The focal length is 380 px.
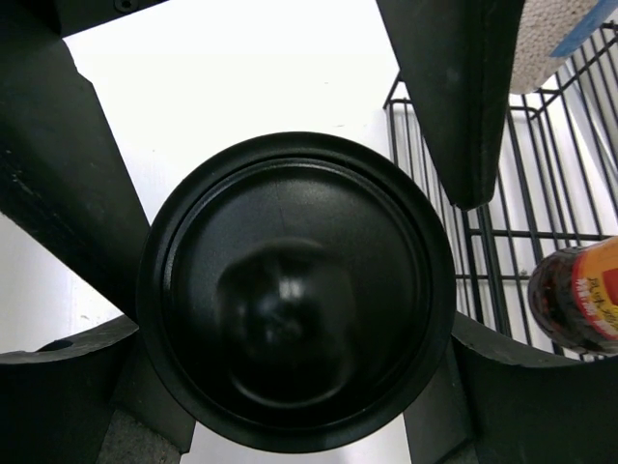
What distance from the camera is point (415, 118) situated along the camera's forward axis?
462 mm

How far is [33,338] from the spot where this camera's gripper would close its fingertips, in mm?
316

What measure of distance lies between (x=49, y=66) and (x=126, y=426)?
77mm

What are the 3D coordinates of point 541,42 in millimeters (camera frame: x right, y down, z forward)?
(155, -130, 260)

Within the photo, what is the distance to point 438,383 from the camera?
0.269 feet

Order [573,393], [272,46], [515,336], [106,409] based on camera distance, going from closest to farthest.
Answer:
1. [573,393]
2. [106,409]
3. [515,336]
4. [272,46]

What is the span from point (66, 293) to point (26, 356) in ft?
1.104

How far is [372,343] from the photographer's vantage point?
69mm

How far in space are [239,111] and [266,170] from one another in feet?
1.289

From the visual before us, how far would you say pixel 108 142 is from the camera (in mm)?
93

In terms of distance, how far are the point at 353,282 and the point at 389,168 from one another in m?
0.023

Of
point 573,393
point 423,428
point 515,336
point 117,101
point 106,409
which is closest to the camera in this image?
point 573,393

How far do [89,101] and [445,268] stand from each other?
0.091m

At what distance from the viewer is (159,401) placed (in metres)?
0.091

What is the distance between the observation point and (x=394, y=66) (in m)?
0.487

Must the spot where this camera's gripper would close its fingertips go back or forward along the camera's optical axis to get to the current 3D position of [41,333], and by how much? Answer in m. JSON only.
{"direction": "forward", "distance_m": 0.185}

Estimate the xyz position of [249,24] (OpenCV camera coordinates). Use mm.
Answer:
(-87, -263, 485)

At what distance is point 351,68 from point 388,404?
18.62 inches

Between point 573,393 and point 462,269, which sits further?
point 462,269

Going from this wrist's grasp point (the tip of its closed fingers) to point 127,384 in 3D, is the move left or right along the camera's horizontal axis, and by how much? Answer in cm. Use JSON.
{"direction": "left", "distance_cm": 3.2}

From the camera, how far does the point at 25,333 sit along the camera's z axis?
333 mm

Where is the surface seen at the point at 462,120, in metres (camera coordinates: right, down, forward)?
(0.030, -0.022, 0.077)

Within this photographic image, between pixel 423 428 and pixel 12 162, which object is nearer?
pixel 12 162

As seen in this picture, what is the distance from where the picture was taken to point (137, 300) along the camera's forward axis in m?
0.070

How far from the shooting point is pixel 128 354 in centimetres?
7.6

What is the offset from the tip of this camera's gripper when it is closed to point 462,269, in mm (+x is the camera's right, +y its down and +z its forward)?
(157, 23, 246)
